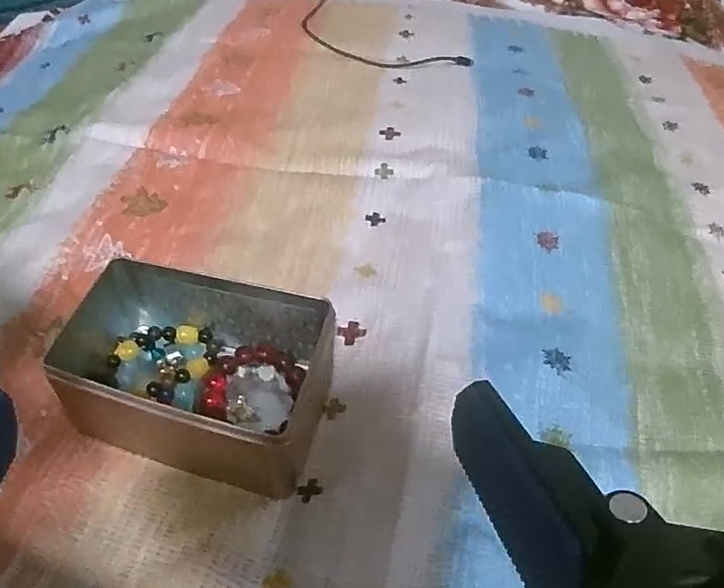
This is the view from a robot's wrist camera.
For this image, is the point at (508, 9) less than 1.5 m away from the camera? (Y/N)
Y

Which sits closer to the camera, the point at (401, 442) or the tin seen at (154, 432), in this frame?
tin seen at (154, 432)

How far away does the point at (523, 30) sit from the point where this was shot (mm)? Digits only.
709

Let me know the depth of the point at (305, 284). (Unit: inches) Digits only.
15.9

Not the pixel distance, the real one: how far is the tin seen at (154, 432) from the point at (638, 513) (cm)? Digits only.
25.0

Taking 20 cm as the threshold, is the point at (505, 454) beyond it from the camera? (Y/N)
N

